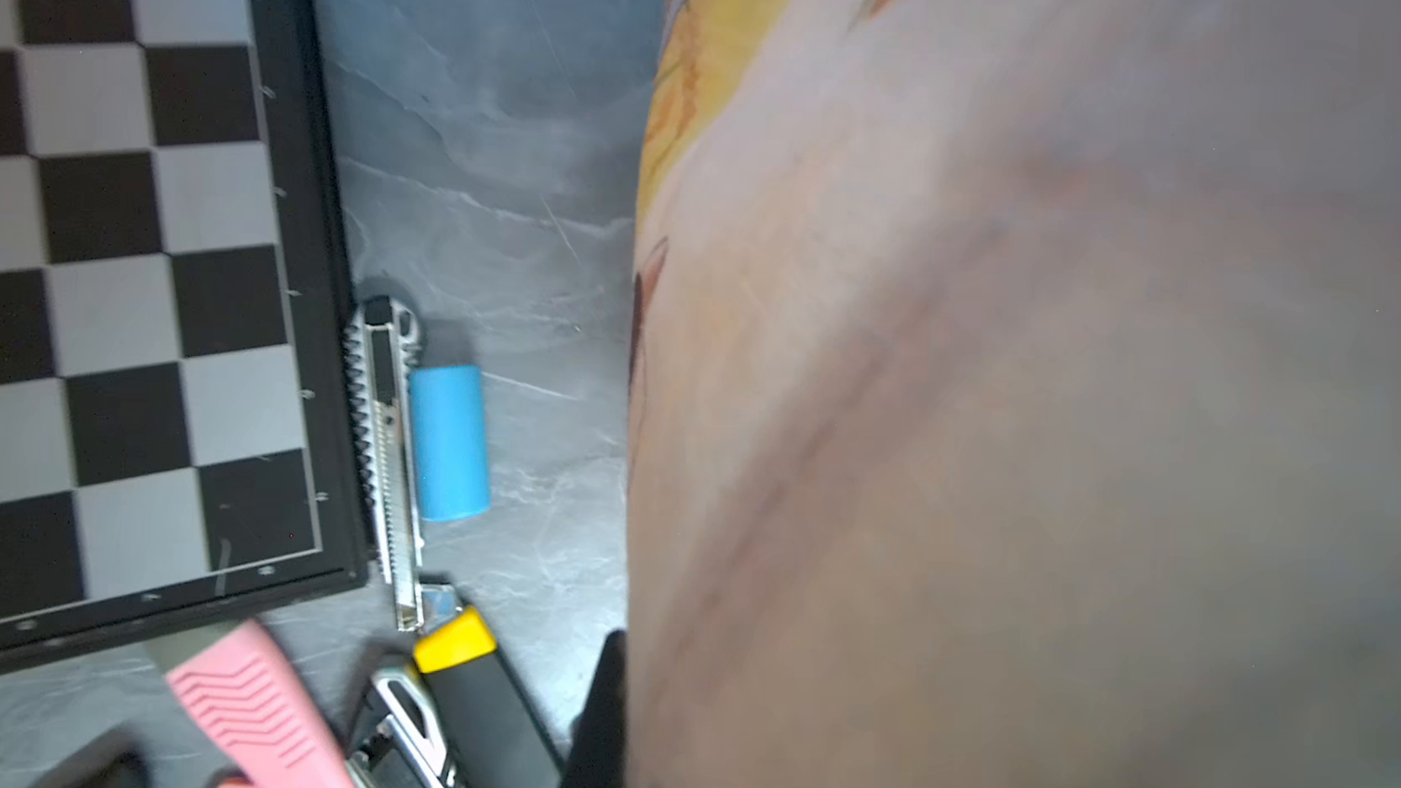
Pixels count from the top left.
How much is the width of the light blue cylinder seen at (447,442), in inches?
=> 1.1 inches
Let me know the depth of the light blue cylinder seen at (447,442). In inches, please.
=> 9.0 inches
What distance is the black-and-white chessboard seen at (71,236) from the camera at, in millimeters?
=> 196 millimeters
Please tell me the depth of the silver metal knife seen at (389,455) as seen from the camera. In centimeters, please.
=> 23.0 centimeters
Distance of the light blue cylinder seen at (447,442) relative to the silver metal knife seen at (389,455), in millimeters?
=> 24 millimeters
